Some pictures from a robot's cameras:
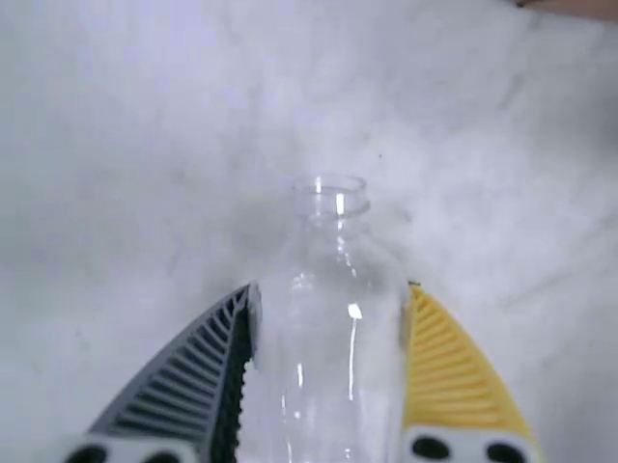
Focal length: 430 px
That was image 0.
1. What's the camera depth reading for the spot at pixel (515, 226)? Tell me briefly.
Roughly 13.1 cm from the viewpoint.
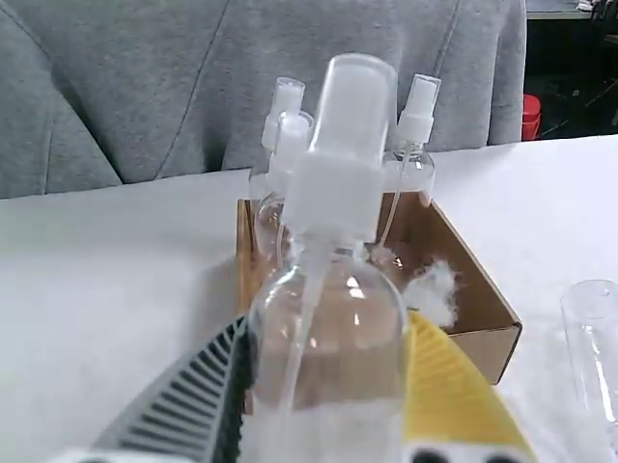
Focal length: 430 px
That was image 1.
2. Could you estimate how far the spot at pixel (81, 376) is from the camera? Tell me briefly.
The depth is 27.4 cm.
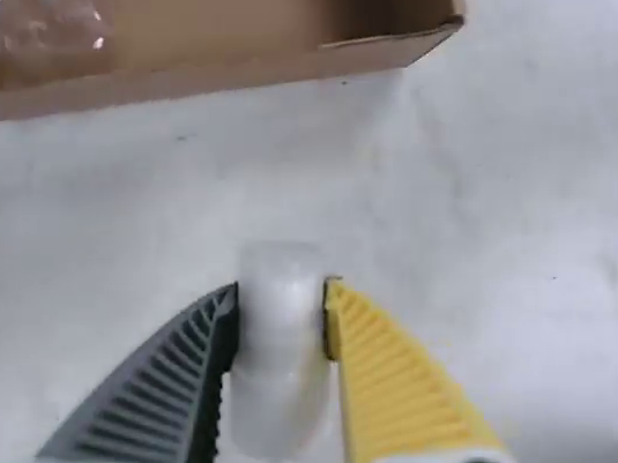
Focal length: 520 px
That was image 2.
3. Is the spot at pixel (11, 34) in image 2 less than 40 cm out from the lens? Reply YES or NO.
YES.
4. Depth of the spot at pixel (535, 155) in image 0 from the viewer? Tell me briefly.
I'd estimate 12.6 cm.
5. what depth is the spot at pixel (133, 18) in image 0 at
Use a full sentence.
The spot at pixel (133, 18) in image 0 sits about 11.8 cm away.
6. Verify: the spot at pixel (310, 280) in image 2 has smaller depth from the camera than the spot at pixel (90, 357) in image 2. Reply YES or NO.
YES.
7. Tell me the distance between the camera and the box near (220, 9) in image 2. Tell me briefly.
Roughly 20.2 cm from the viewpoint.
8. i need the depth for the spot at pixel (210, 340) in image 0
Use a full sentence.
The spot at pixel (210, 340) in image 0 sits about 10.2 cm away.
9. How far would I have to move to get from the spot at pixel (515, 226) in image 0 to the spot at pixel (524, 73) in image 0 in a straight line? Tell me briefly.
Around 4.3 cm.
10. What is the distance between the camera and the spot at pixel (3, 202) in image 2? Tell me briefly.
Its depth is about 19.2 cm.
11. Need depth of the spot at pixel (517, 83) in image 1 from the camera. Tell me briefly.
That's 49.5 cm.
